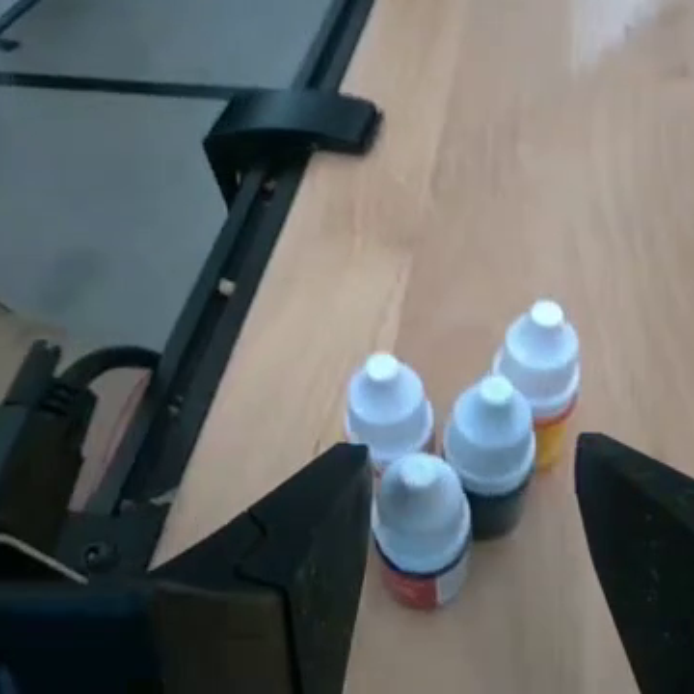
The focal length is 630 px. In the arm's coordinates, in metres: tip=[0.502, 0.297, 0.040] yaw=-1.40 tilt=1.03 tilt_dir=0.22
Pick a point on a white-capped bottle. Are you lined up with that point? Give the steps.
White-capped bottle: pixel (388, 417)
Spot straight below the gripper: (476, 467)
Offset right in the picture ≈ -0.015 m
Offset up in the picture ≈ 0.007 m
Picture right, in the arm's axes = (cos(yaw), sin(yaw)) = (cos(-1.40), sin(-1.40)) = (0.170, -0.985)
Picture up, in the arm's axes = (-sin(yaw), cos(yaw)) = (0.985, 0.170)
Move = offset right × picture right + offset up × picture up = -0.015 × (0.170, -0.985) + 0.007 × (0.985, 0.170) = (0.004, 0.016) m
Target = tip + move = (0.502, 0.297) + (0.004, 0.016) = (0.506, 0.313) m
Distance to move = √(0.004² + 0.016²) = 0.016 m
Lined up (within 0.02 m)? 0.016 < 0.02, so yes
